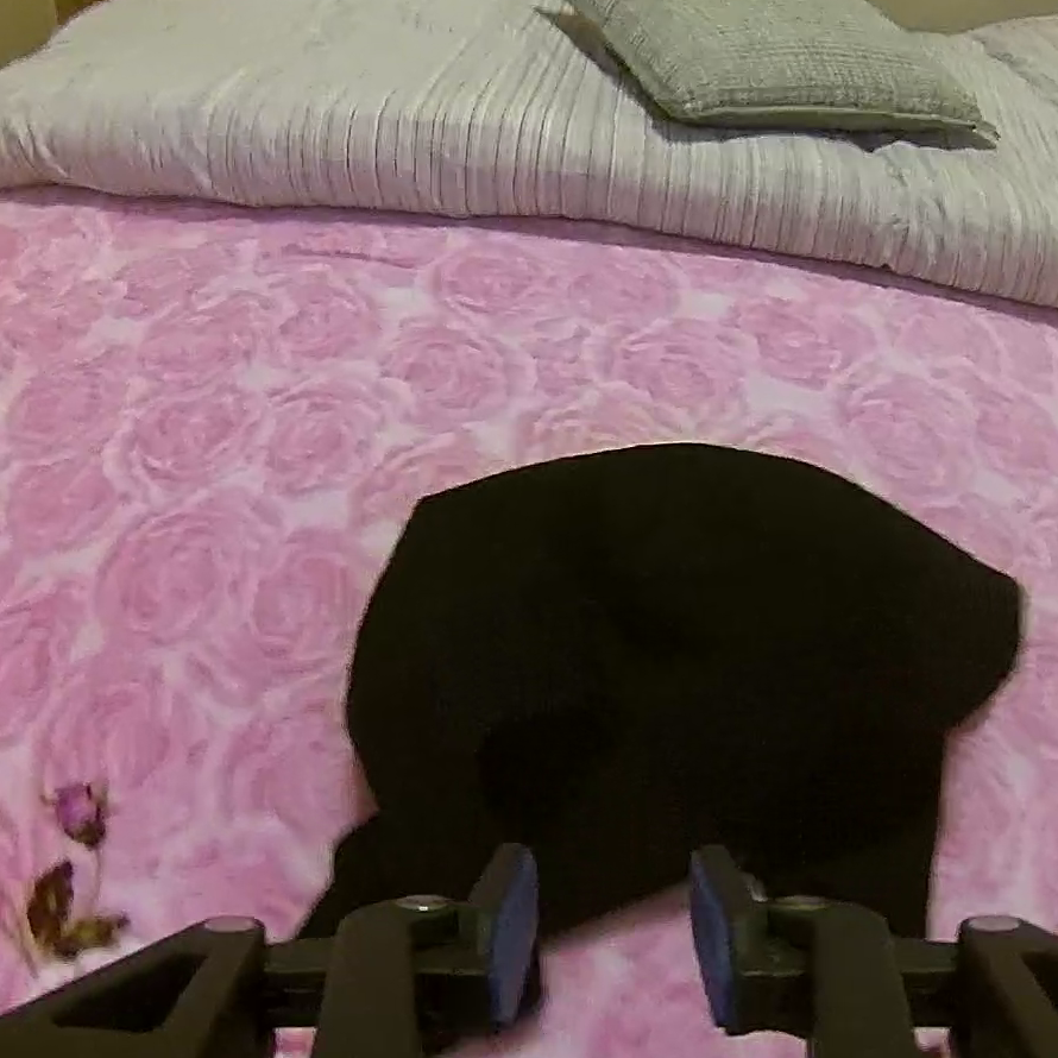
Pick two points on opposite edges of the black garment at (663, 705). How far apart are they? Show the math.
Actual size ≈ 25.5 cm
Edges: (663, 445), (663, 888)
Apparent size = 888 − 445 = 443 px
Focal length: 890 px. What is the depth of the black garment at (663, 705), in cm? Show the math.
Depth = focal length × actual size ÷ apparent size = 890 × 25.5 ÷ 443 = 51.2 cm
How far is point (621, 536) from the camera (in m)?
0.495
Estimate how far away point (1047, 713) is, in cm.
57.1
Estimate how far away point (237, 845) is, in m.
0.458
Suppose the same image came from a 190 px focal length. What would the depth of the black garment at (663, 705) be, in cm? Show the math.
Depth = focal length × actual size ÷ apparent size = 190 × 25.5 ÷ 443 = 10.9 cm
